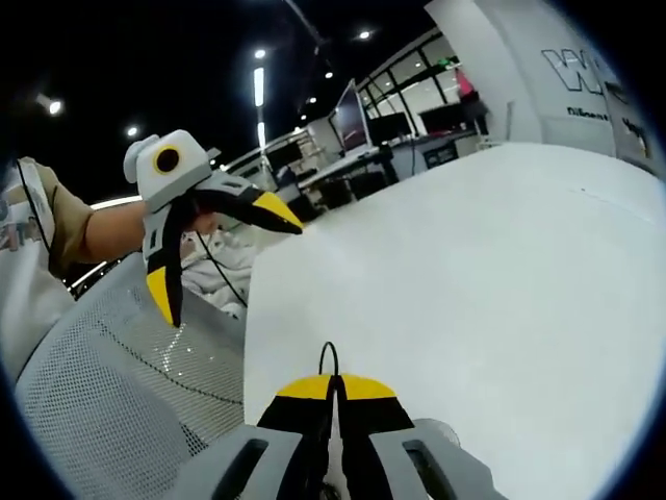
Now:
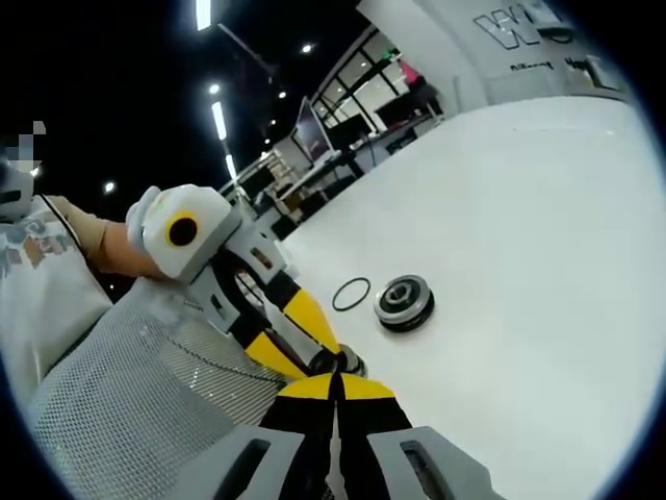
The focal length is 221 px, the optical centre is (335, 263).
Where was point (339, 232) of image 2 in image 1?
[356, 259]
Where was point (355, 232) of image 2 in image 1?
[376, 269]
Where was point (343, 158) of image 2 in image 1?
[378, 156]
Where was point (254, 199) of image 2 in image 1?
[277, 171]
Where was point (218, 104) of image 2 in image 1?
[260, 70]
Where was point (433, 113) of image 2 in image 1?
[478, 131]
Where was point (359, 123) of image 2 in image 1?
[400, 121]
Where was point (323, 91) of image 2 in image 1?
[372, 79]
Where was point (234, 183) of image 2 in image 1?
[261, 152]
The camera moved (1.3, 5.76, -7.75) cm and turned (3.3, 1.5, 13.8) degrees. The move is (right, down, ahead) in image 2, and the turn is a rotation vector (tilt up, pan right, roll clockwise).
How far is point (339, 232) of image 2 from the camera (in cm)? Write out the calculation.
In image 1: (356, 259)
Lens distortion: small
Without the rotation = (356, 259) rotated by (-3.3, -1.5, -13.8) degrees = (350, 267)
Disparity in y = 267 - 232 = 35 px
Pixels from centre = 267 - 263 = 4 px
Depth = (focal length * move down - pixels from centre * move ahead) / disparity = (221 * 5.76 - 4 * (-7.75)) / 35 = (1272.96 - (-31)) / 35 = 1303.96 / 35 = 37.3 cm
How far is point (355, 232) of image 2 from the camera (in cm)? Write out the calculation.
In image 1: (376, 269)
Lens distortion: small
Without the rotation = (376, 269) rotated by (-3.3, -1.5, -13.8) degrees = (372, 272)
Disparity in y = 272 - 232 = 40 px
Pixels from centre = 272 - 263 = 9 px
Depth = (focal length * move down - pixels from centre * move ahead) / disparity = (221 * 5.76 - 9 * (-7.75)) / 40 = (1272.96 - (-69.75)) / 40 = 1342.71 / 40 = 33.6 cm
